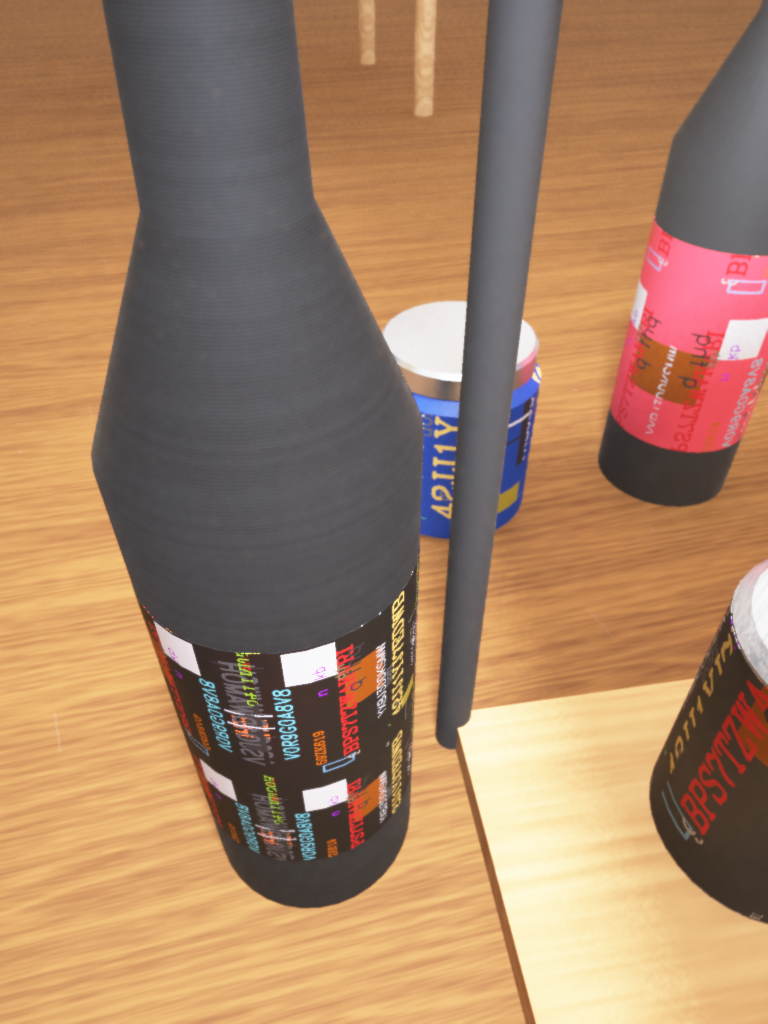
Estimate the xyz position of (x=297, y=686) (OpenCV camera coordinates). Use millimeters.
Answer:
(-21, 42, 176)

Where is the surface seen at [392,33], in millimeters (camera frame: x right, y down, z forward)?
(19, -1045, 1600)

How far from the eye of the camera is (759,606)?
206mm

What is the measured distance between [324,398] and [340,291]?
0.02 m

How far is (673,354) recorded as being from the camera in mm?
372

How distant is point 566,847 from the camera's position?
266 mm

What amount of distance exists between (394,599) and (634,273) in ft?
1.94

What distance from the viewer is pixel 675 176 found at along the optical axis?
1.103ft

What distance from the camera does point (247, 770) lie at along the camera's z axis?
20.3cm

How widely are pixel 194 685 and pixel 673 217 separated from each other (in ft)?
0.99

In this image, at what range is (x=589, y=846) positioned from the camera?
10.46 inches

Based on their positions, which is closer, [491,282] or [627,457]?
[491,282]

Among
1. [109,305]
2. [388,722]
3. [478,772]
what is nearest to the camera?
[388,722]

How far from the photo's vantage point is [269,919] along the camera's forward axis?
0.26 meters

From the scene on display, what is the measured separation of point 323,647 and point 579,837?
0.517 ft

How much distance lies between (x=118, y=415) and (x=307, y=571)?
0.160ft

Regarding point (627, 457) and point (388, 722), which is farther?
point (627, 457)

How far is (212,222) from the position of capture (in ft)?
0.41

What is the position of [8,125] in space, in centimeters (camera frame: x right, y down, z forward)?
(-54.4, -56.0, 106.1)

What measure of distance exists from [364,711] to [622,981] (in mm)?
132

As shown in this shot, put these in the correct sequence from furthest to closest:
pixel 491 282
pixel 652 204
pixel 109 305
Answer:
pixel 652 204, pixel 109 305, pixel 491 282

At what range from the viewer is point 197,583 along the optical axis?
0.501ft

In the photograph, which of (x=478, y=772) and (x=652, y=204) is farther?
(x=652, y=204)
